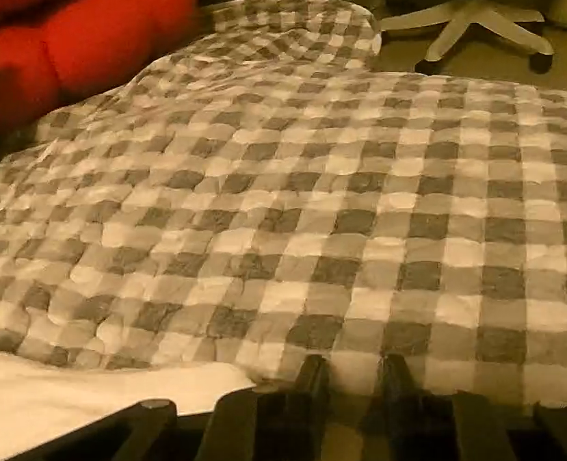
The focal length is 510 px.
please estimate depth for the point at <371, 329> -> 7.2 inches
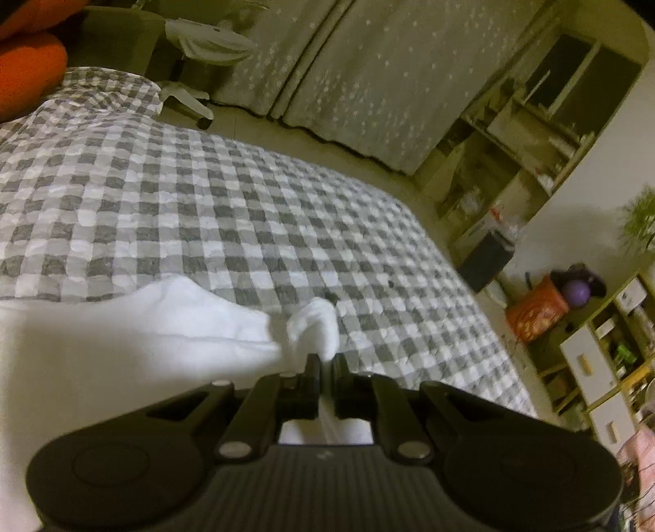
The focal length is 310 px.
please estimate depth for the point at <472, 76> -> 63.0 inches
